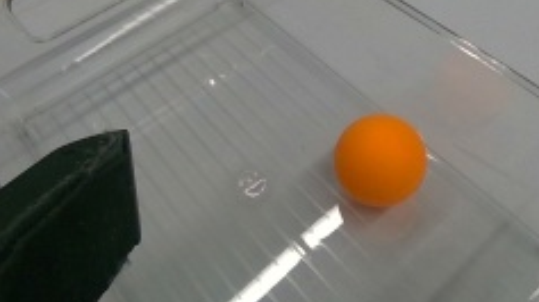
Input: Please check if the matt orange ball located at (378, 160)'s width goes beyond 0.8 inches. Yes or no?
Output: yes
